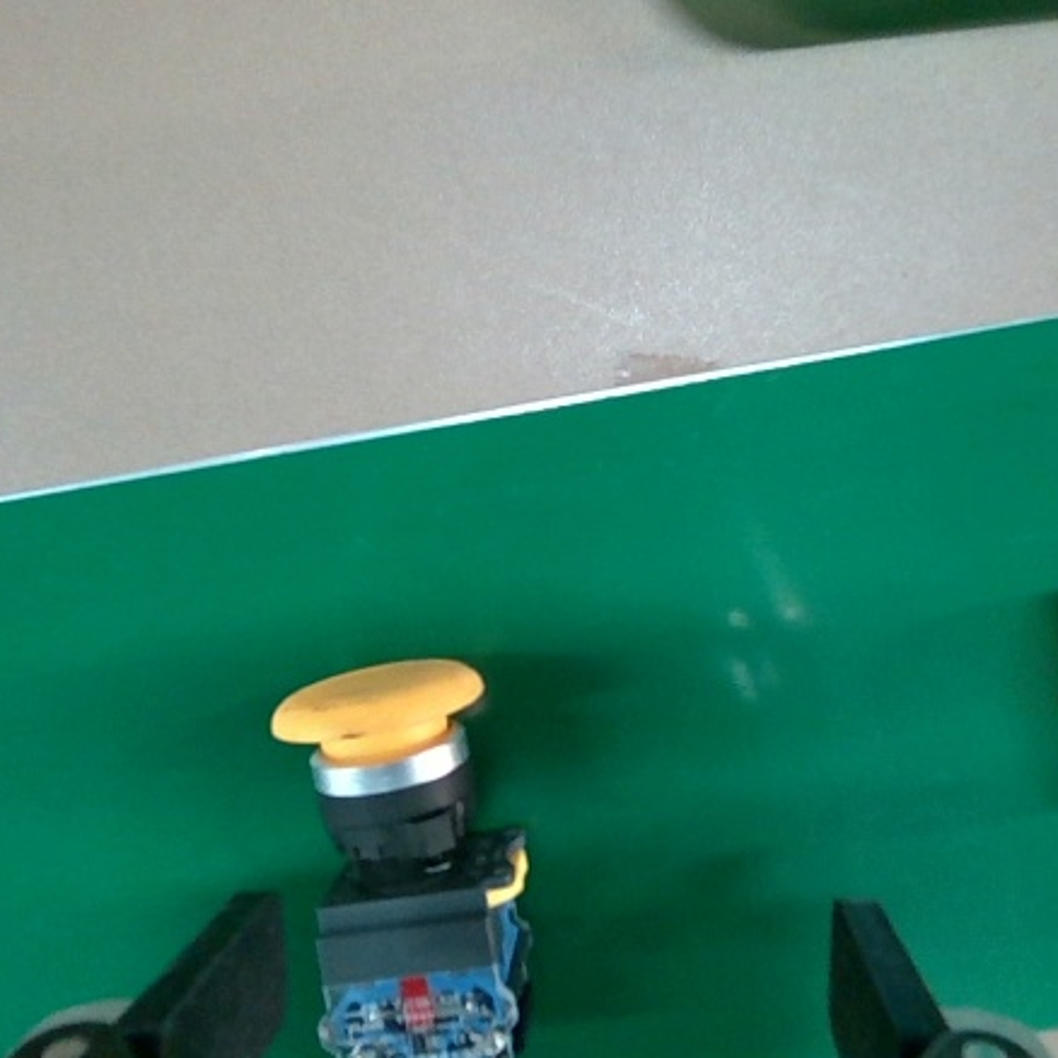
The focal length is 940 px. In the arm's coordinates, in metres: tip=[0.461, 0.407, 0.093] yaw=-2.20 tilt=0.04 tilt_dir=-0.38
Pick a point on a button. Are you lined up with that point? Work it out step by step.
Button: at (409, 897)
Going straight down, the gripper lands at: (574, 862)
Offset right in the picture ≈ -0.026 m
Offset up in the picture ≈ 0.006 m, after correcting for the viewing angle (in raw pixels, the point is below the landing spot)
Picture right, in the arm's axes = (cos(yaw), sin(yaw)) = (cos(-2.20), sin(-2.20)) = (-0.589, -0.808)
Picture up, in the arm's axes = (-sin(yaw), cos(yaw)) = (0.808, -0.589)
Move = offset right × picture right + offset up × picture up = -0.026 × (-0.589, -0.808) + 0.006 × (0.808, -0.589) = (0.020, 0.017) m
Goal = tip + move = (0.461, 0.407) + (0.020, 0.017) = (0.481, 0.424) m
Length of the move = √(0.020² + 0.017²) = 0.026 m
Lined up (within 0.02 m)? 0.026 ≥ 0.02, so no
